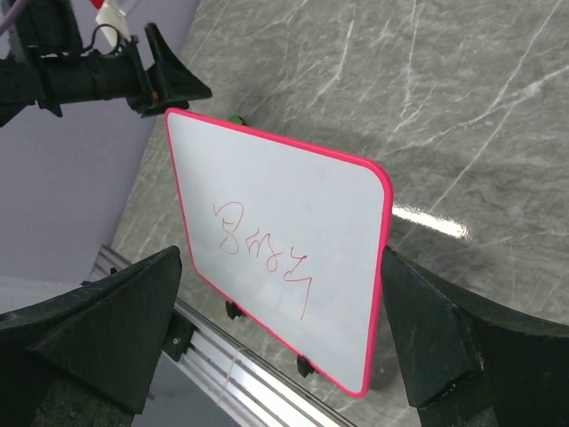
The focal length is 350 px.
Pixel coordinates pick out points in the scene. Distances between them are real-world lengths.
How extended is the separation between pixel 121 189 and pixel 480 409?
89.0cm

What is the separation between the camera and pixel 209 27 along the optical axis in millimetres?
785

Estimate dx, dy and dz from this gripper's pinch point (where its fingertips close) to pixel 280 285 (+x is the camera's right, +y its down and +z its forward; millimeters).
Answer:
(-8, 68, 265)

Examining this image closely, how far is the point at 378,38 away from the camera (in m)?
0.514

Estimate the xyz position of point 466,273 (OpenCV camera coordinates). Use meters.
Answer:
(0.191, 0.067, 0.379)

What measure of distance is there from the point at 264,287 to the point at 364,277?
17.2cm

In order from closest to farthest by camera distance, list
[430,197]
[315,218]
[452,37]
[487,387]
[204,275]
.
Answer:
[487,387], [315,218], [430,197], [452,37], [204,275]

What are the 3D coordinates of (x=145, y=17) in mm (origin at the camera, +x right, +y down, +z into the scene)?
(-330, -439, 780)

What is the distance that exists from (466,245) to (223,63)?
0.588 m

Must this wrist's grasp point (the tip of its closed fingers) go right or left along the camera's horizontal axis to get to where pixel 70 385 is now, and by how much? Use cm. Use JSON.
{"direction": "left", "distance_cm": 4.4}

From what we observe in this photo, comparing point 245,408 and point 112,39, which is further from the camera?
point 245,408

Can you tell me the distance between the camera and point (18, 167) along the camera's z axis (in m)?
0.678

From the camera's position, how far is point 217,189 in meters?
0.441

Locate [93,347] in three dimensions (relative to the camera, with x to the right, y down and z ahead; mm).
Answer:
(-49, 33, 85)

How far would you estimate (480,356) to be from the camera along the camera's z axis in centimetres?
7.1

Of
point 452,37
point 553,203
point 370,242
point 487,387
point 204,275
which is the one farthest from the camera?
point 204,275

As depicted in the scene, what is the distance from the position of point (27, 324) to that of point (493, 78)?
0.481 meters

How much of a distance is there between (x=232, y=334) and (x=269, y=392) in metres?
0.108

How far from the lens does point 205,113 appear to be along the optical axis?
718 millimetres

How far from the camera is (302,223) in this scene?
343 mm

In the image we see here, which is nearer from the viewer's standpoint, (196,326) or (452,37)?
(452,37)

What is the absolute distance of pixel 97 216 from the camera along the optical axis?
0.812 metres

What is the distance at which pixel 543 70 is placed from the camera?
37.9 cm

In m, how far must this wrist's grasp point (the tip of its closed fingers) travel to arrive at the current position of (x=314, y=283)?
0.225

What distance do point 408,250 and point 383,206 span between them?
0.582 feet

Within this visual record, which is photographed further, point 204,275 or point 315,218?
point 204,275

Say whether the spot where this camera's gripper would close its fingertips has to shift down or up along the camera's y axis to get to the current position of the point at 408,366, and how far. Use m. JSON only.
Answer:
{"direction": "down", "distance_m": 0.032}
